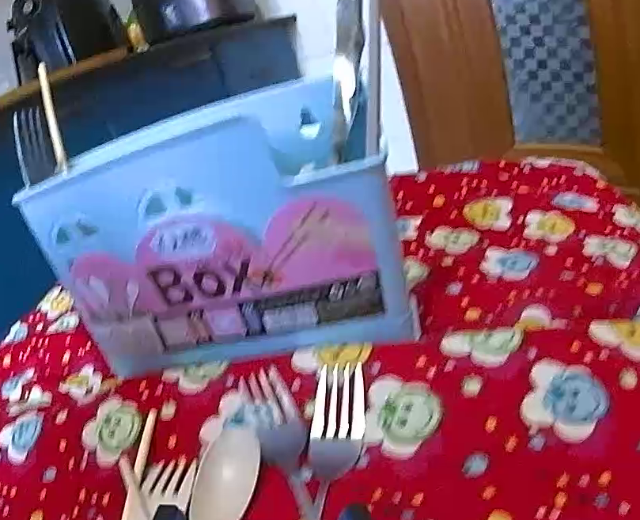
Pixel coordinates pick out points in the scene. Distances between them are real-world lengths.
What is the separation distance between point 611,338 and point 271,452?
0.558 feet

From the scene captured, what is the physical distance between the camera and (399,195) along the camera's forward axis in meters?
0.421

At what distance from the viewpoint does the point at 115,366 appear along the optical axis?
0.276 meters

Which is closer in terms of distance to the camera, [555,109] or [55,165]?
[55,165]

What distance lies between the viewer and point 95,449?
0.221 m

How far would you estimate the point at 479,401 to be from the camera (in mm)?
192

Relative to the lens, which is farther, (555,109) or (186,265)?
(555,109)

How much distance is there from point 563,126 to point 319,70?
717 mm

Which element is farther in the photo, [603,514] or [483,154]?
[483,154]

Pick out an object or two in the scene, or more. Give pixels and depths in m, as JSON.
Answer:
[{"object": "light blue plastic utensil box", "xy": [226, 250], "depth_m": 0.222}, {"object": "cream plastic spoon", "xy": [222, 480], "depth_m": 0.185}, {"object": "red flowered cloth", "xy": [614, 480], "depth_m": 0.143}, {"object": "pale plastic fork", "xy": [167, 483], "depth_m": 0.190}]

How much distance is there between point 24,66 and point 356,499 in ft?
3.730

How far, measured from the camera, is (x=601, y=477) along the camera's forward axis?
0.145 meters

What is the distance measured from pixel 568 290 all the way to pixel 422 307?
0.091 m

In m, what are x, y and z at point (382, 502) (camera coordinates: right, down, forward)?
(0.025, 0.089, 0.164)

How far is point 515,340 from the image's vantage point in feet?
0.697

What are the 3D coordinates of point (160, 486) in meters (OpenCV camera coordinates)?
(-0.070, 0.097, 0.187)

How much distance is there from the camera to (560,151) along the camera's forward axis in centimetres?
123.0

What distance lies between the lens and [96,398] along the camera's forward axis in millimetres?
249
